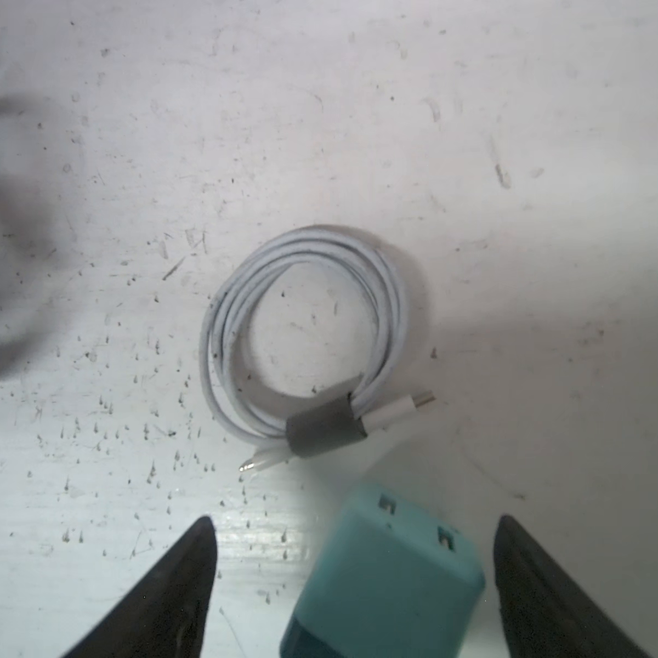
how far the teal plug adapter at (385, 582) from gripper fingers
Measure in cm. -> 1.2 cm.
